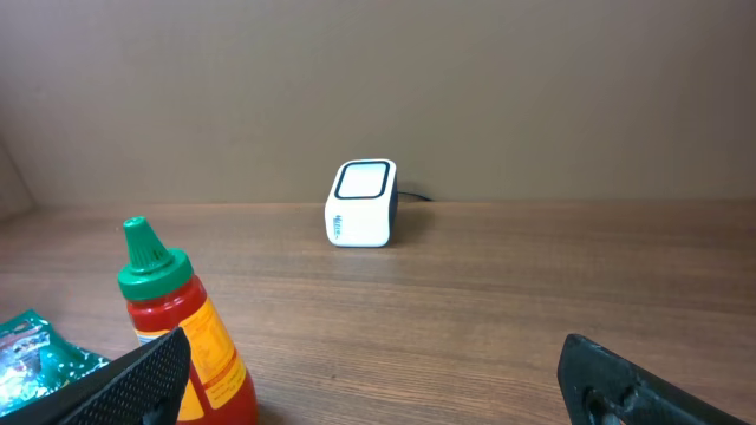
The bottle near (169, 302) is not as close as the white cube scanner to which side edge of the photo, left or right?
a) left
b) right
b
If the green packet near (43, 361) were shoved straight toward the white cube scanner, which way would it slide in the camera's view, left or right?
a) right
b) left
a
If this camera image were flipped horizontally once, which side of the bottle near (169, 302) would the green packet near (43, 361) be on: right or left?
a) right
b) left
a
With y measured upward from the image's bottom edge, which of the green packet near (43, 361) or the white cube scanner comes first when sorting by y ascending?
a) the green packet
b) the white cube scanner
a
If the green packet near (43, 361) were put where the white cube scanner is and the white cube scanner where the green packet near (43, 361) is, would the white cube scanner be moving toward the camera?
a) no
b) yes
b
